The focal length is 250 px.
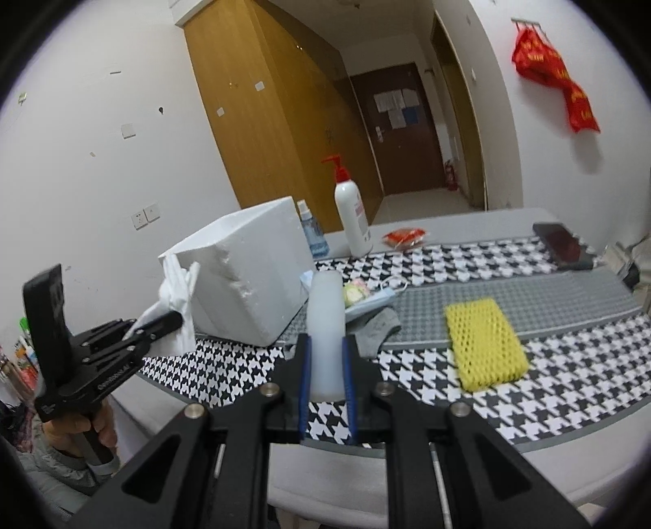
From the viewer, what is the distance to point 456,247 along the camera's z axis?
1.330 feet

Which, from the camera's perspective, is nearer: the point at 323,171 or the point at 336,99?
the point at 323,171

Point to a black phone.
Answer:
(564, 244)

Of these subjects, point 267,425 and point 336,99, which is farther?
point 336,99

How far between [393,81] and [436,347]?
3989 millimetres

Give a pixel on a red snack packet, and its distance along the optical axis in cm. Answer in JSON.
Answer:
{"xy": [405, 236], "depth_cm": 45.2}

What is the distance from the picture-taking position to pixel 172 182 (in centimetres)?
120.5

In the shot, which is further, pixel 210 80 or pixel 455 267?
pixel 210 80

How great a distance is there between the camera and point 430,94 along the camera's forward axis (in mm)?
2680

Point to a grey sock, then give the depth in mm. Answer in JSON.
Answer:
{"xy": [379, 330], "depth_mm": 286}

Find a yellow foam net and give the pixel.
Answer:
(484, 342)

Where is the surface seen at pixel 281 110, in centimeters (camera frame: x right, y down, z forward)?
(-27.4, -102.4, 126.7)

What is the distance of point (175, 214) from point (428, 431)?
1.549 meters

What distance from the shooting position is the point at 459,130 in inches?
81.92

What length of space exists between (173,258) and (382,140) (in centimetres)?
388.7

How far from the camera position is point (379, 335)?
283mm

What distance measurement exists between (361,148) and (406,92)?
1.274 meters

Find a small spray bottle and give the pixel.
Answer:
(311, 232)

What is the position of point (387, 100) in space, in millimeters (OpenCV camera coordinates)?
(925, -2632, 2967)

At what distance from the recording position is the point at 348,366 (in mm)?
95

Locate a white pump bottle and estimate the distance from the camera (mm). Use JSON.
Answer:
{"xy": [352, 216], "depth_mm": 447}

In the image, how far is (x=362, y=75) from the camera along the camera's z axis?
2.844 metres

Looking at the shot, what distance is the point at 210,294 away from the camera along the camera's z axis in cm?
31.4
